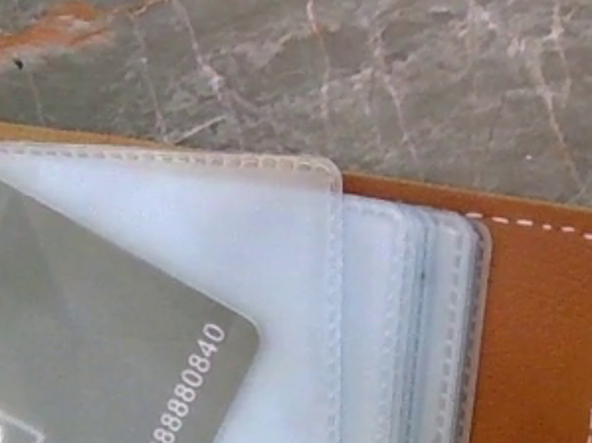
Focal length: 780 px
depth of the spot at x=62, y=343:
0.103 m
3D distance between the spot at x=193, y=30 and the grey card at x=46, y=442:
0.057 m
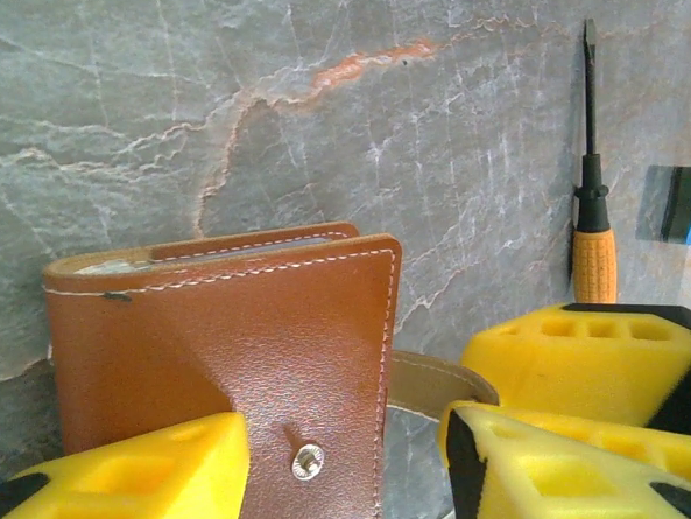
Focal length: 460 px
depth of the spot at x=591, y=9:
0.231 m
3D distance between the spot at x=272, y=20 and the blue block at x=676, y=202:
0.440 m
